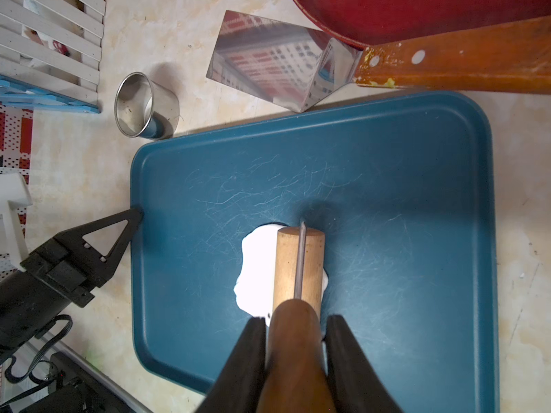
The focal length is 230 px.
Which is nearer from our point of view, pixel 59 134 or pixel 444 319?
pixel 444 319

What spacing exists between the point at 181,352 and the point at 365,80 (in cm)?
33.0

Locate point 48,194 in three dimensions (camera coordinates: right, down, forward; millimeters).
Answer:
(-397, -20, 437)

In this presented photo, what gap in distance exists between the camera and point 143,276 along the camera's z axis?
0.316 meters

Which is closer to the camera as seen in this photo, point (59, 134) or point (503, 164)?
point (503, 164)

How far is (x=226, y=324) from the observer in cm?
25.3

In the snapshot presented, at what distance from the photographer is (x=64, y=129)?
1.345 ft

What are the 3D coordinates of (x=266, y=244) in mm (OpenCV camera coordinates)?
(-8, 34, 227)

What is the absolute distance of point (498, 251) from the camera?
148 mm

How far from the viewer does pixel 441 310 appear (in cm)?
16.3

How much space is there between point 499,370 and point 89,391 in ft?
1.647

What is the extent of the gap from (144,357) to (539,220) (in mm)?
415

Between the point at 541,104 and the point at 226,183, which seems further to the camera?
the point at 226,183

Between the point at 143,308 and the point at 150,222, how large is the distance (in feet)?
0.350

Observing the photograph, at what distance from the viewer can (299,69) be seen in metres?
0.214

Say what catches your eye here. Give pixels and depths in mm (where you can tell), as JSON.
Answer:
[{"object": "blue rectangular tray", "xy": [407, 179], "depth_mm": 172}, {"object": "ragged white dough", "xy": [258, 267], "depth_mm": 232}, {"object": "small wooden roller", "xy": [298, 264]}]

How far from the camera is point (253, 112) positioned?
240mm

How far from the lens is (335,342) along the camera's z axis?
2.55 inches
